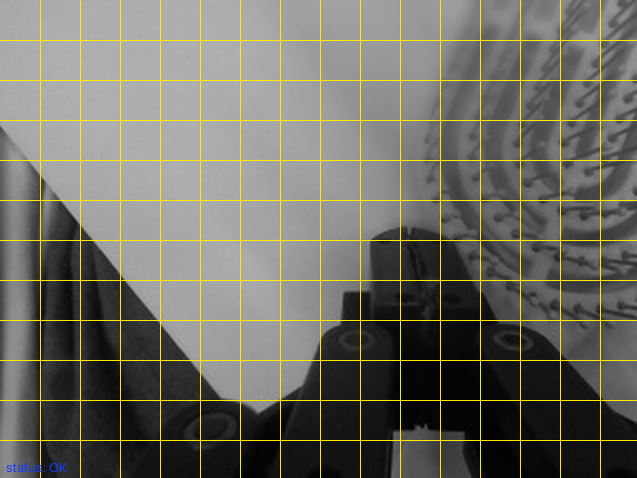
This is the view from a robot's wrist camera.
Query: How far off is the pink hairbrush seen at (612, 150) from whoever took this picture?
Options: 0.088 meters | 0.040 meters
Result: 0.088 meters
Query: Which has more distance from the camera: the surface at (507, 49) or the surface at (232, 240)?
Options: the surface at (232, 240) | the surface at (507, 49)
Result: the surface at (232, 240)
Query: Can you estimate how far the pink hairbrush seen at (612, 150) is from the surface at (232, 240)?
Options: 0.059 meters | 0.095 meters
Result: 0.095 meters
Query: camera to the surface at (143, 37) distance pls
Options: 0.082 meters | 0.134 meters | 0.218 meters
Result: 0.134 meters
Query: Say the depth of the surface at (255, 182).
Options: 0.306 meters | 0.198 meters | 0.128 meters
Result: 0.128 meters
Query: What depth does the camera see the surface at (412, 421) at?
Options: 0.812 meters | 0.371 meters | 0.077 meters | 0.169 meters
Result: 0.077 meters
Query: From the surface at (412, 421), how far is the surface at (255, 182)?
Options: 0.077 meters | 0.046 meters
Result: 0.077 meters
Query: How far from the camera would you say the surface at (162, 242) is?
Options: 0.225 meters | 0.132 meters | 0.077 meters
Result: 0.132 meters
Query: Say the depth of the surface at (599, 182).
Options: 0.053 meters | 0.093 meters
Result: 0.093 meters
